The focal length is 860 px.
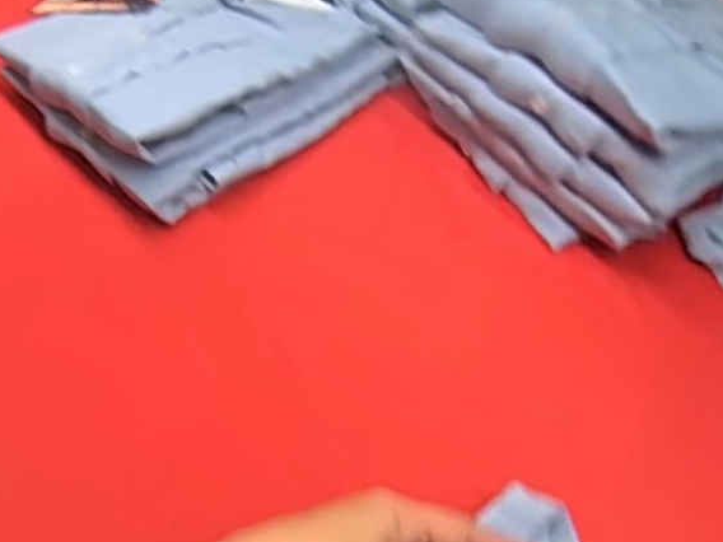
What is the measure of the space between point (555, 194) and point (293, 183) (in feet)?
0.61

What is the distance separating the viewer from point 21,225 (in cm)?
64.5

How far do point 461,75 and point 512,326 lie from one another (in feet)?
0.60

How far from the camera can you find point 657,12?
619mm

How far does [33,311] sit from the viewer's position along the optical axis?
638 mm

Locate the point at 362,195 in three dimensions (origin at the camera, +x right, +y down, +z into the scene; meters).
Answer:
(-0.001, -0.060, 0.674)

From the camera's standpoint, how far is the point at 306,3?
733 millimetres

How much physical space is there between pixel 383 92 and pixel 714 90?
24.7cm

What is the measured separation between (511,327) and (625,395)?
0.08m

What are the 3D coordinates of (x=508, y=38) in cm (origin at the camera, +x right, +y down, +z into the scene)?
(9.6, -15.7, 59.3)

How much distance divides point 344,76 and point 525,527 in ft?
1.20

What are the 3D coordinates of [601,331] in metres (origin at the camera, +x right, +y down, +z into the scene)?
(0.158, 0.037, 0.648)

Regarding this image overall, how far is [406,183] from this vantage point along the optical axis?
2.216 ft

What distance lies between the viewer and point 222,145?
0.62 metres

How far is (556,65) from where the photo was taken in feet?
1.88

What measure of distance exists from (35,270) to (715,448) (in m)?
0.48

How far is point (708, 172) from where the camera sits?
606mm

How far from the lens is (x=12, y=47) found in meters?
0.64
